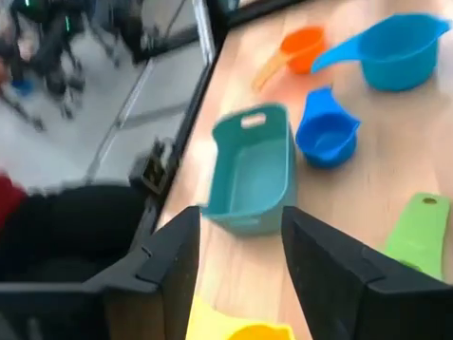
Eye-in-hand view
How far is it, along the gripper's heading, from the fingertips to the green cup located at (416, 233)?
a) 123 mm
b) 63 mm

a

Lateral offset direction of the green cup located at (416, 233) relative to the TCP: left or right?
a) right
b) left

a

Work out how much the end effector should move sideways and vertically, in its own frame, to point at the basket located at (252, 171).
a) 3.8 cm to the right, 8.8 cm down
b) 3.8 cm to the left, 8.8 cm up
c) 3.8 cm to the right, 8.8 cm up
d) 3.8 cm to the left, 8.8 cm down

a

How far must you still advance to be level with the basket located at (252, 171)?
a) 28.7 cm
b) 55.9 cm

a

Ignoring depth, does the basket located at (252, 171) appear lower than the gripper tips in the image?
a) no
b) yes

a

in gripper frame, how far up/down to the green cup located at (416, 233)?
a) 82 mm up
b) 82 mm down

b

